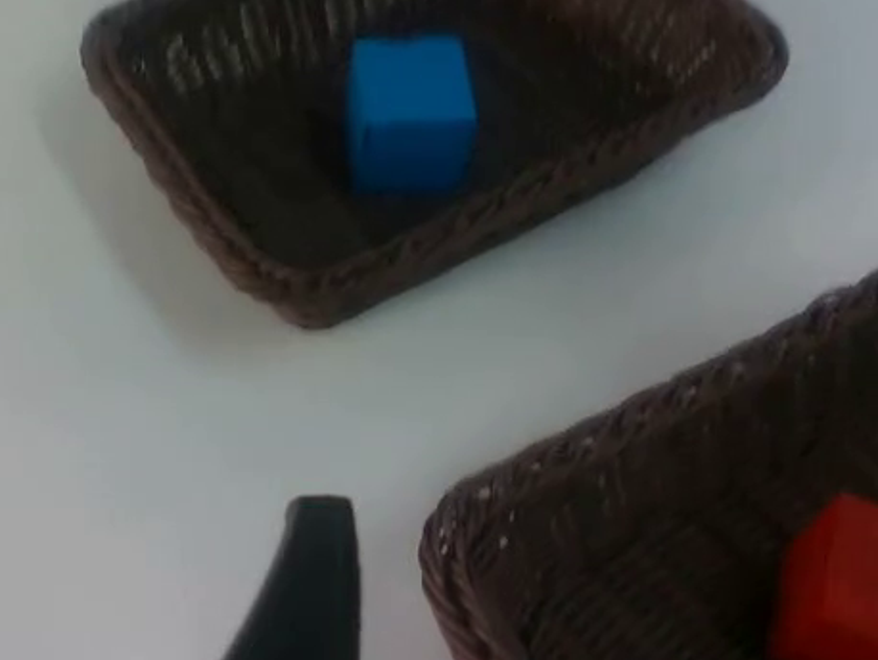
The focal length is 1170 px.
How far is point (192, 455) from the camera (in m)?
0.49
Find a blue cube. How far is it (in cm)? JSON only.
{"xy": [407, 112], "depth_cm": 51.5}
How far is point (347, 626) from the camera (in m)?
0.09
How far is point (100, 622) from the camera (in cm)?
44.8
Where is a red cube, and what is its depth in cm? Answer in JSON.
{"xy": [829, 609], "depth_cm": 39.4}
